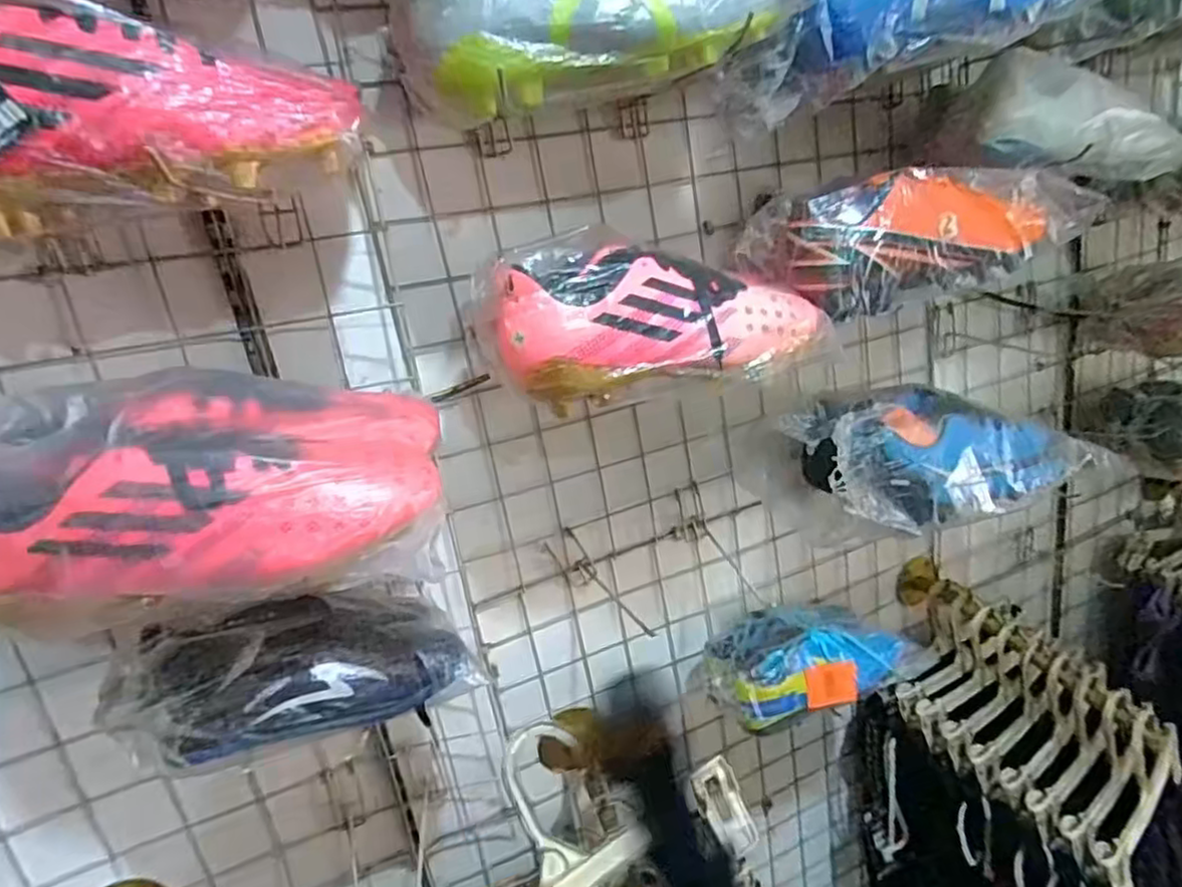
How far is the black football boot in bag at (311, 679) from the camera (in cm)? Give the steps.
Edge pixels: (94, 717), (455, 625)
Actual size ≈ 26.2 cm
Apparent size = sqrt((455 - 94)^2 + (717 - 625)^2) = 373 px
Focal length ≈ 690 px
Distance from the camera = focal length * actual size / apparent size = 690 * 26.2 / 373 = 48.5 cm
